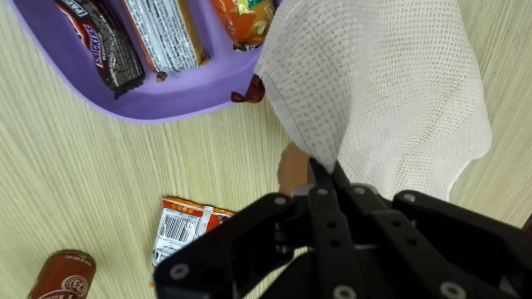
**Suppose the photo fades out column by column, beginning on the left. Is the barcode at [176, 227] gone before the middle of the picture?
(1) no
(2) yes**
2

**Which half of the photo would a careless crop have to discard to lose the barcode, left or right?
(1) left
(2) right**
1

